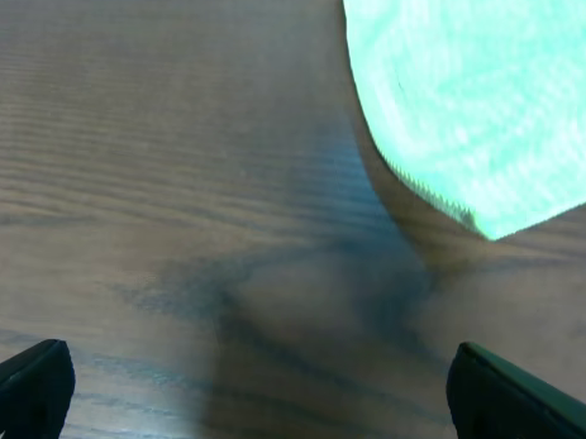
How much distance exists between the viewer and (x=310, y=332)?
198 millimetres

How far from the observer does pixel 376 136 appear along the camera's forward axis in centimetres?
23.9

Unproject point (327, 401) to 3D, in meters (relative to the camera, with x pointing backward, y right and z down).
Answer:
(-0.186, 0.015, 0.082)

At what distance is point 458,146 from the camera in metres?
0.24

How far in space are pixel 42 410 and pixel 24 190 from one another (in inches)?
7.24

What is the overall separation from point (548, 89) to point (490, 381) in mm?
221

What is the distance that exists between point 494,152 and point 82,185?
231mm

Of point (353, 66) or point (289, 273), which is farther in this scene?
point (353, 66)

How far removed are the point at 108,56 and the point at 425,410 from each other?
0.28 m

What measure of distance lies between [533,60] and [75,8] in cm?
30.8

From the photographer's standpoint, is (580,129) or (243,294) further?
(580,129)

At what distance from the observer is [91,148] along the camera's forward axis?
0.769 feet

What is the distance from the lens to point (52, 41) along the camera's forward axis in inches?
10.57

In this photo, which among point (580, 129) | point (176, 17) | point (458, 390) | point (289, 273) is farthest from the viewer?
point (176, 17)

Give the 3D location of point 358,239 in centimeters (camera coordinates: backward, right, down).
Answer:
(-21.8, 3.4, 1.1)

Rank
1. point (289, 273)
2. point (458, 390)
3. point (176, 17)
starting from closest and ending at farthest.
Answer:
point (458, 390) < point (289, 273) < point (176, 17)

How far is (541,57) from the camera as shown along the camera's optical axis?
0.854 ft

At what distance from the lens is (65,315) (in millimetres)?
196

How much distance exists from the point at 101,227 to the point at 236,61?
0.14 meters

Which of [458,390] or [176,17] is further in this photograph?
[176,17]

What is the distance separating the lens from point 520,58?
0.26 meters

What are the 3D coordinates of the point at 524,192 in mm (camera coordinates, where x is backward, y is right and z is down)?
(-228, 122, -14)

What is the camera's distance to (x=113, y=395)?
0.18 metres
